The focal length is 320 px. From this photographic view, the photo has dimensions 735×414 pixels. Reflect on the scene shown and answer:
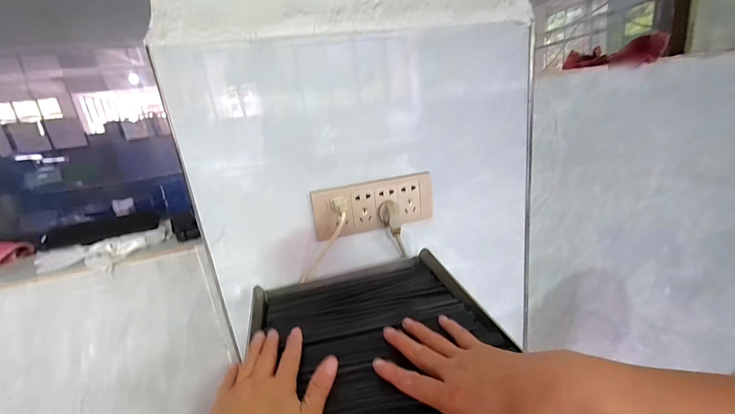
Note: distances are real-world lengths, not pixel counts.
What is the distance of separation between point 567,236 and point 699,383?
0.630 m

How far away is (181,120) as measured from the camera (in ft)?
1.303

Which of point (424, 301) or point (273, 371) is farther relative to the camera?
point (424, 301)

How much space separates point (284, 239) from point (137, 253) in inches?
10.54

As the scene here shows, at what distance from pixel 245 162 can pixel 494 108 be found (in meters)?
0.409

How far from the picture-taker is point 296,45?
1.360ft

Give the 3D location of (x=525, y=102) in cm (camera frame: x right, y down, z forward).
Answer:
(26.5, -17.5, 52.9)

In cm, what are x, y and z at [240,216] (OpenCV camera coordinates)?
(-18.2, 1.3, 45.3)

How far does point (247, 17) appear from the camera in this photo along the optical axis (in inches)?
15.60

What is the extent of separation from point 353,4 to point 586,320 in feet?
3.168

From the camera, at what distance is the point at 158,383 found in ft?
1.877

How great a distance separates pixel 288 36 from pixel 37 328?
0.596 meters

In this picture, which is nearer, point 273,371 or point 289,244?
point 273,371

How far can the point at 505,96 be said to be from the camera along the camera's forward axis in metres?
0.526

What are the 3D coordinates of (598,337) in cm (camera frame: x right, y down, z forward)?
(64.8, 36.5, 88.5)

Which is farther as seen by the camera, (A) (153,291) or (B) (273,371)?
(A) (153,291)

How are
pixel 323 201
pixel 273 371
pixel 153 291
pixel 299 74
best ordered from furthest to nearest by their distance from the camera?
pixel 153 291, pixel 323 201, pixel 299 74, pixel 273 371

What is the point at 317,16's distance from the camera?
416 mm

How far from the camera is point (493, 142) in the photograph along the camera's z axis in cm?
55.5

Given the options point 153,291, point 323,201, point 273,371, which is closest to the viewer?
point 273,371

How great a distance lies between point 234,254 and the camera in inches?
18.24

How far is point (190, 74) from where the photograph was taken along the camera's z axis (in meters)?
0.388

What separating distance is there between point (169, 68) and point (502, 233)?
1.903 feet
